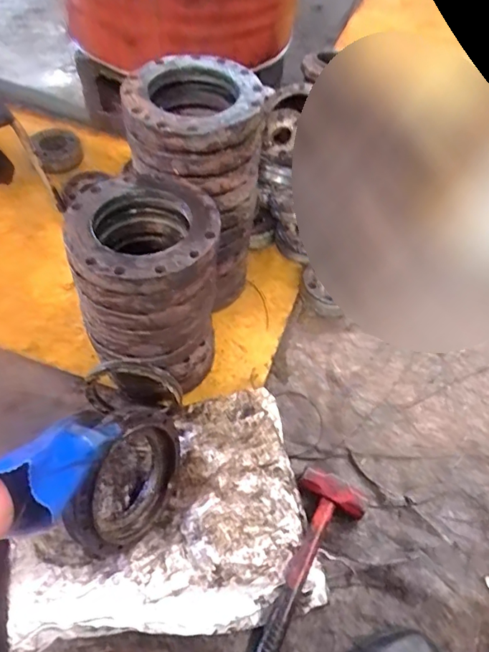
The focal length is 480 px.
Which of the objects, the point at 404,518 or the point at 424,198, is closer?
the point at 404,518

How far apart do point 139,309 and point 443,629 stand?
623 millimetres

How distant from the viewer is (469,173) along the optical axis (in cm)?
115.2

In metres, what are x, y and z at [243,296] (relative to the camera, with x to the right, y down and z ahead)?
(-0.002, -0.060, 0.982)

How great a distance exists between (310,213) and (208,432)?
51.3 cm

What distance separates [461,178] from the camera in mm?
1127

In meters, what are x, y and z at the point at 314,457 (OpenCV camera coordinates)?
(0.118, 0.222, 0.805)

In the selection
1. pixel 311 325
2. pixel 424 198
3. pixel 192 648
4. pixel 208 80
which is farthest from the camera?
pixel 424 198

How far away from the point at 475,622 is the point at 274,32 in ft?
3.887

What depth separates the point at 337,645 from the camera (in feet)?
2.213

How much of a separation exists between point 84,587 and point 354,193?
869 millimetres

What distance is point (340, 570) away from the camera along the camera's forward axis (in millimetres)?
721

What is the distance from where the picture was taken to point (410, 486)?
31.11 inches

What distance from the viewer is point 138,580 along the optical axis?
2.170 feet

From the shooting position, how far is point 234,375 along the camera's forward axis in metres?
0.886

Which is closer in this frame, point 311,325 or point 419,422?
point 419,422

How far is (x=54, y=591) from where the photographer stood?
0.644 meters

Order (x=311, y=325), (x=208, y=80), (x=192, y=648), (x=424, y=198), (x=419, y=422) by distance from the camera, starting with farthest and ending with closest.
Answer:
(x=424, y=198), (x=311, y=325), (x=419, y=422), (x=208, y=80), (x=192, y=648)

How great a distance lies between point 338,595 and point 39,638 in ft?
1.332

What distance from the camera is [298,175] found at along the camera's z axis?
3.522 ft

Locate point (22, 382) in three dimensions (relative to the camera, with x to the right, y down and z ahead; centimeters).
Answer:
(-40.4, 10.2, 86.8)

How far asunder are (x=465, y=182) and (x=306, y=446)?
747 millimetres

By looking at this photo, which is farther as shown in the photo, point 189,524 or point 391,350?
point 391,350
